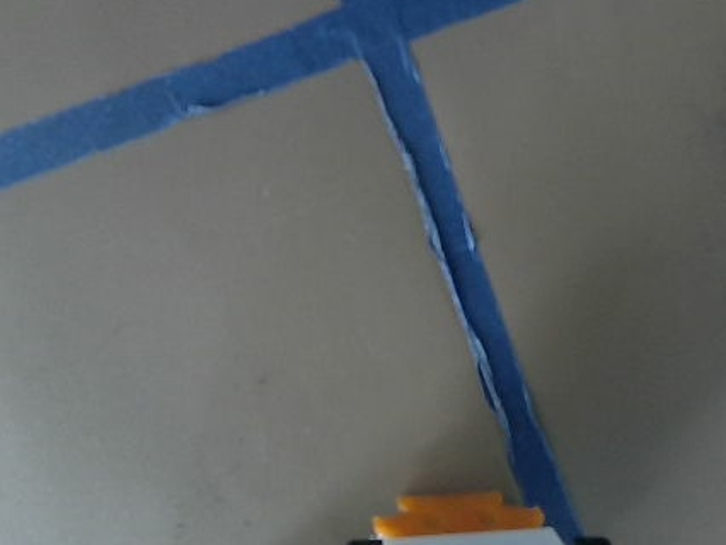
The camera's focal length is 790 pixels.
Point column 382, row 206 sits seventeen centimetres from the camera.
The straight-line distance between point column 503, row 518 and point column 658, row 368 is five centimetres.
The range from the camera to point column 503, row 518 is seventeen centimetres.
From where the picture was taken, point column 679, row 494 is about nineteen centimetres away.
